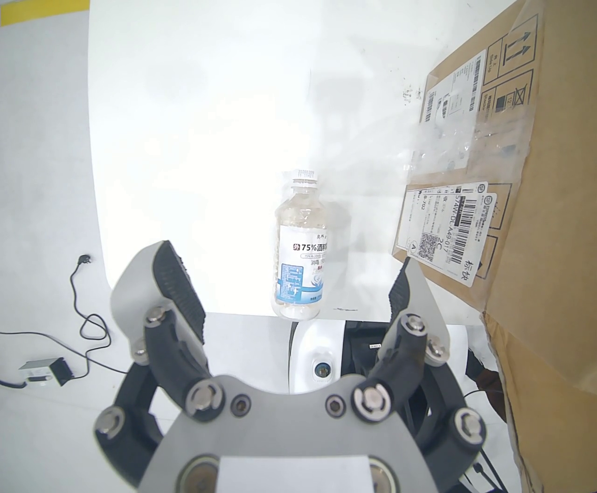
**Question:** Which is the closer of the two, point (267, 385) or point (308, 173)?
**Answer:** point (308, 173)

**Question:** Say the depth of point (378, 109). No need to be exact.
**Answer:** 27 centimeters

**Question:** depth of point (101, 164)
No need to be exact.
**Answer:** 28 centimeters

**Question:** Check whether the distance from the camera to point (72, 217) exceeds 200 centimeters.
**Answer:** no

